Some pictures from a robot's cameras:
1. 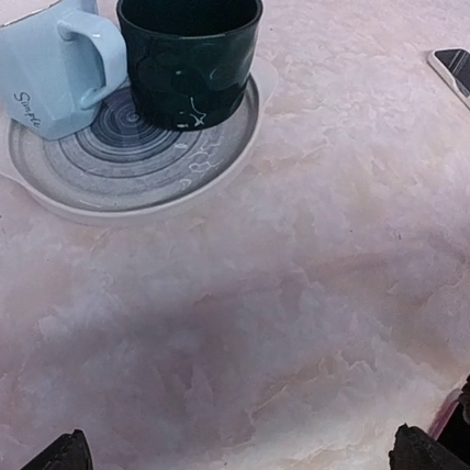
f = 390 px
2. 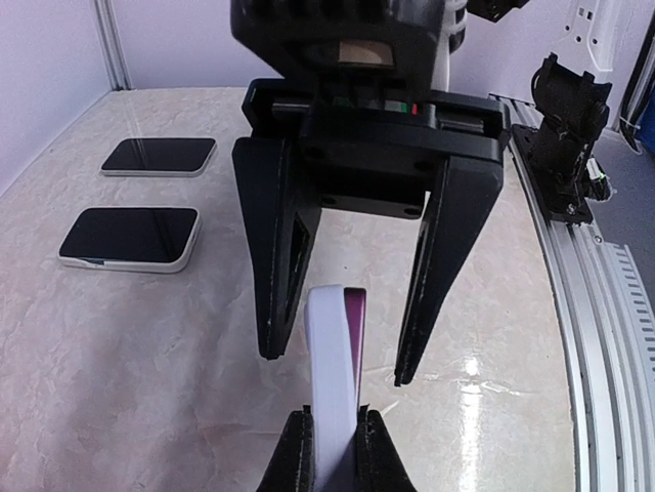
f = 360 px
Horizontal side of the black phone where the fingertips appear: right
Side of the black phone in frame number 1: right.
